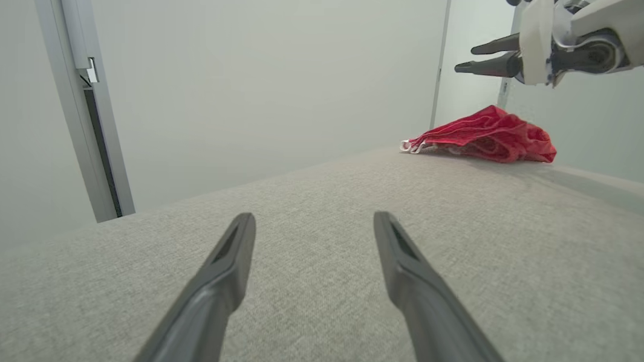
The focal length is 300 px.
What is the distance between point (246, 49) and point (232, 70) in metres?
0.049

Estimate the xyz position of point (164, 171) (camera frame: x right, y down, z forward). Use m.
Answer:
(-0.287, -0.018, 0.540)

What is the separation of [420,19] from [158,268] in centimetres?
94.6

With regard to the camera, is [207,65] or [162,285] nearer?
[162,285]

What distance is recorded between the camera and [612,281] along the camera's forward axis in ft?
0.523

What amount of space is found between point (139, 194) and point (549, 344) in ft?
1.936

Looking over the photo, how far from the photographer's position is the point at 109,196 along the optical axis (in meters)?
0.503

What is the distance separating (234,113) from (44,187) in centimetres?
32.9

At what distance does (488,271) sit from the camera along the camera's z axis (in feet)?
0.550

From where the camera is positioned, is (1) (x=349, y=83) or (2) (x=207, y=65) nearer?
(2) (x=207, y=65)

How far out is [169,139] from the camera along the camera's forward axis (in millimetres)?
531

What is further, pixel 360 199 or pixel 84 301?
pixel 360 199

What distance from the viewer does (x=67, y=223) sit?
468 millimetres

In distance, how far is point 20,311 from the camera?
5.21 inches

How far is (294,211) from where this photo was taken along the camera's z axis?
243 millimetres

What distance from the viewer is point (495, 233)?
0.214 meters

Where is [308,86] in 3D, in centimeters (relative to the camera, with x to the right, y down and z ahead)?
(-3.1, -21.8, 69.1)

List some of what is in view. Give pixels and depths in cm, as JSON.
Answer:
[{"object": "vertical metal post", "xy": [83, 96], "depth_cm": 44.4}, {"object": "garment", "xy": [488, 136], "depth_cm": 40.1}]
